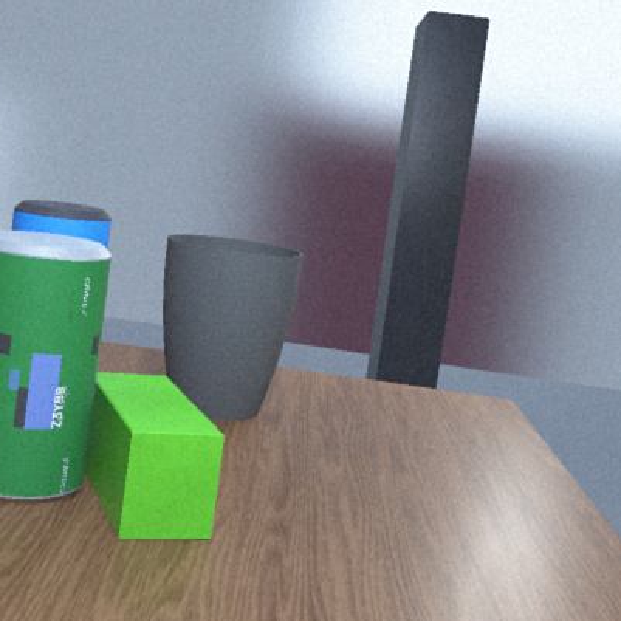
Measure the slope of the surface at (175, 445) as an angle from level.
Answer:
~90 deg
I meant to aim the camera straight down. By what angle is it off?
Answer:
~81 deg
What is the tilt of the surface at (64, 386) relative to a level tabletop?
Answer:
~90 deg
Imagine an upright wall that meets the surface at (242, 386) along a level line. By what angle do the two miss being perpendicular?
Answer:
~77 deg
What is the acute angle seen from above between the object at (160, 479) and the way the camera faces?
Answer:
~23 deg
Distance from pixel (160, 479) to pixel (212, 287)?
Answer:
~216 mm
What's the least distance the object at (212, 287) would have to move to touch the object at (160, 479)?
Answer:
~101 mm
